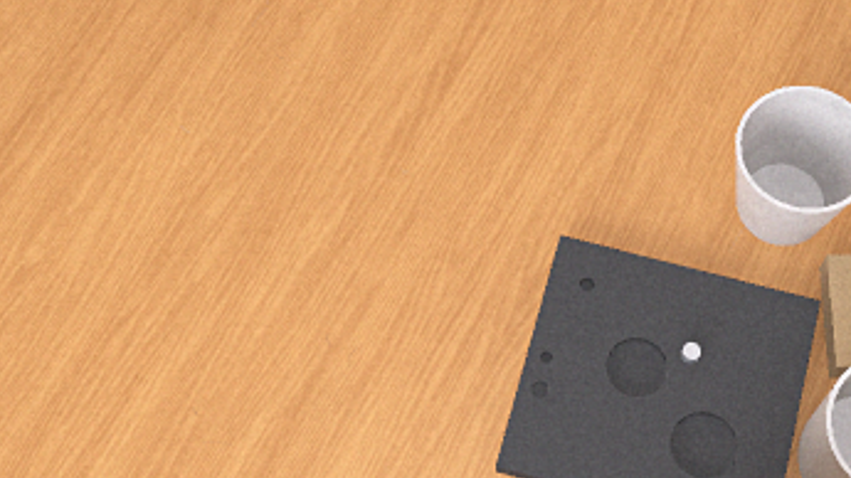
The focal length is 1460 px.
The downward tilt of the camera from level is 68°.
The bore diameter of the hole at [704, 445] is 0.044 m.
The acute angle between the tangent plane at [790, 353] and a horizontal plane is 0°.
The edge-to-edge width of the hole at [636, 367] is 0.040 m.
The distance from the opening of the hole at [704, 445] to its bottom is 0.007 m.
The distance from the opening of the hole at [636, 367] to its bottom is 0.007 m.
